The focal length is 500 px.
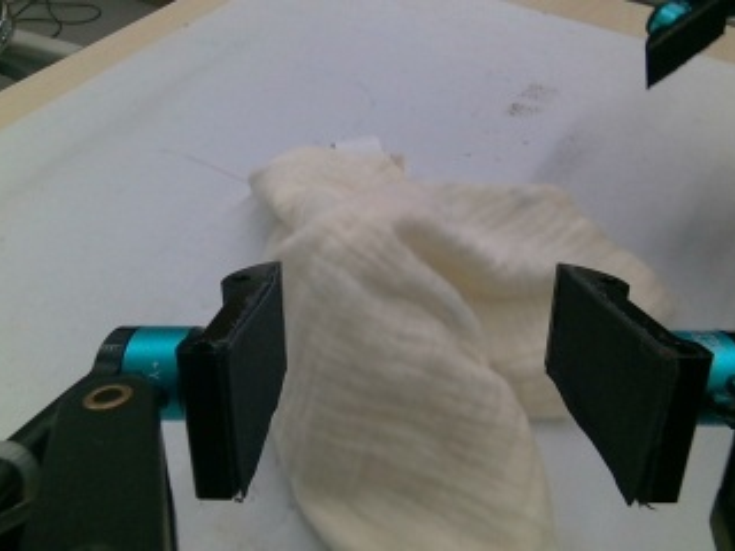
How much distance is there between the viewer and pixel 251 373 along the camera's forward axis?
0.079 meters

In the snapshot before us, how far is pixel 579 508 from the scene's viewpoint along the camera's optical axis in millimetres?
191

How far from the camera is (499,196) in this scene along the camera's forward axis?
239mm

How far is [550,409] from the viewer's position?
21.3 centimetres

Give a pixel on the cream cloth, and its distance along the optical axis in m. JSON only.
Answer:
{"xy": [423, 345], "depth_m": 0.174}

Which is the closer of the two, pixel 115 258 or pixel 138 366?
pixel 138 366

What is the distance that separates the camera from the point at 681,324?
0.246 m

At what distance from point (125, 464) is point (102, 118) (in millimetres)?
362

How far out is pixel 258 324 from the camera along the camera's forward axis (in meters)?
0.083

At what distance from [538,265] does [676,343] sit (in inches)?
6.02

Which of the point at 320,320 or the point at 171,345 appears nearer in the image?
the point at 171,345

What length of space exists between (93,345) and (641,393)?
0.233 meters

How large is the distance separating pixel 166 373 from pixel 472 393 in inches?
4.81

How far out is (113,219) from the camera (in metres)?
0.285

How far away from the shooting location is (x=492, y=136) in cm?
34.5

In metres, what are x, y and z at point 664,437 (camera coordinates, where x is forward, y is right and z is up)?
(0.069, 0.042, -0.023)

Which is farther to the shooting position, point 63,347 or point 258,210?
point 258,210

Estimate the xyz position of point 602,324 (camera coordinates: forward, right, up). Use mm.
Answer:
(83, 40, -8)
